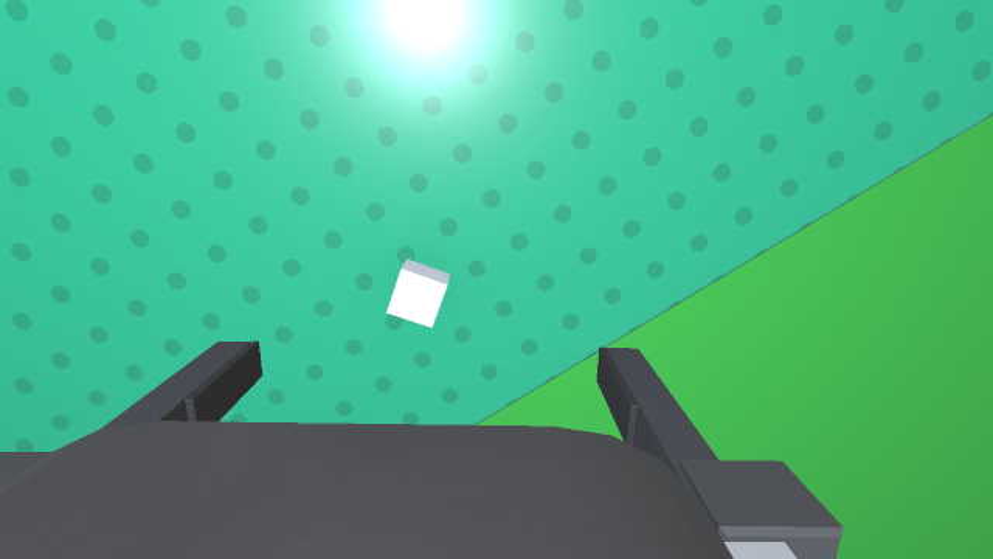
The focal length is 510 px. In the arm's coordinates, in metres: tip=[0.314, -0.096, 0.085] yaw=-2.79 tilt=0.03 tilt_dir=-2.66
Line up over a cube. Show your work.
Cube: pixel (418, 294)
Going straight down, the gripper lands at: (448, 270)
Offset right in the picture ≈ -0.013 m
Offset up in the picture ≈ -0.006 m
Picture right, in the arm's axes = (cos(yaw), sin(yaw)) = (cos(-2.79), sin(-2.79)) = (-0.939, -0.344)
Picture up, in the arm's axes = (-sin(yaw), cos(yaw)) = (0.344, -0.939)
Move = offset right × picture right + offset up × picture up = -0.013 × (-0.939, -0.344) + (-0.006) × (0.344, -0.939) = (0.010, 0.010) m
Target = tip + move = (0.314, -0.096) + (0.010, 0.010) = (0.324, -0.086) m
Length of the move = √(0.010² + 0.010²) = 0.014 m
Lined up before moving (within 0.02 m)? 0.014 < 0.02, so yes
